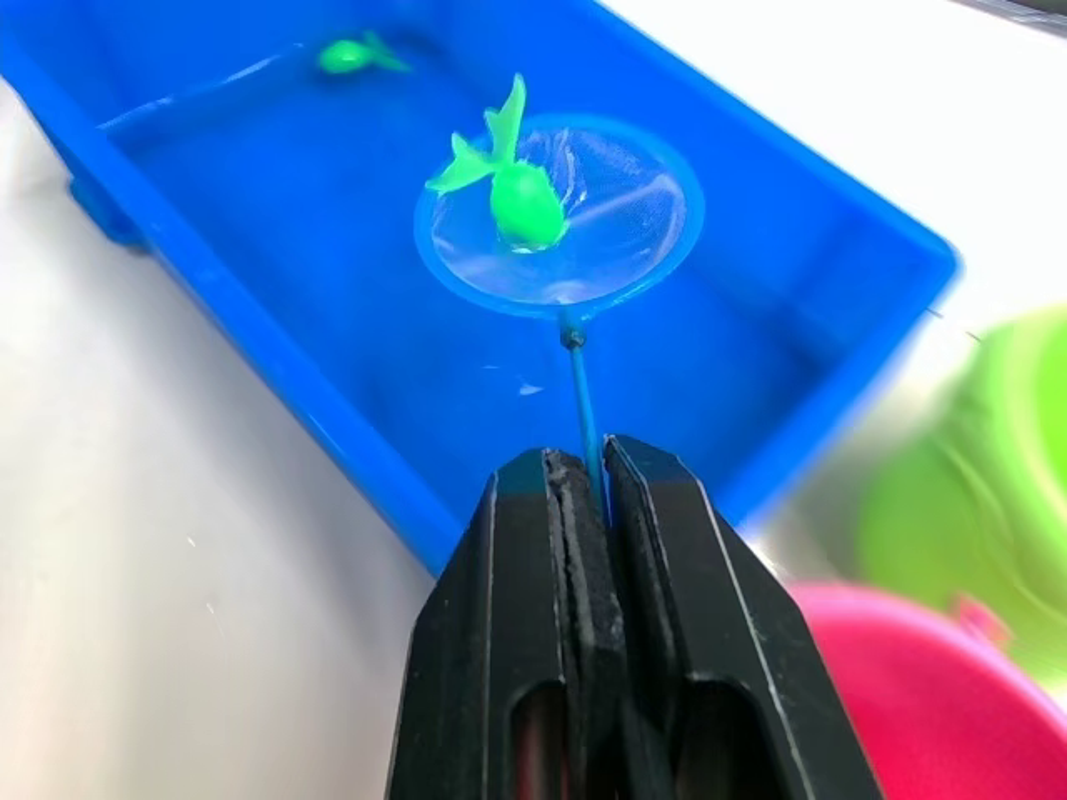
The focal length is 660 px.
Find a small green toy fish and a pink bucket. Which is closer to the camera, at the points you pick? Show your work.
Small green toy fish: at (345, 57), depth ≈ 30.4 cm
Pink bucket: at (912, 675), depth ≈ 14.7 cm
Compare the depths: 14.7 < 30.4
Closer: pink bucket
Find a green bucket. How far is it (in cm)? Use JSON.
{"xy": [964, 509], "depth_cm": 17.3}
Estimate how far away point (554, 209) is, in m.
0.18
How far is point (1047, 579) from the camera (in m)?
0.15
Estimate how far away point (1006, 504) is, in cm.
15.9
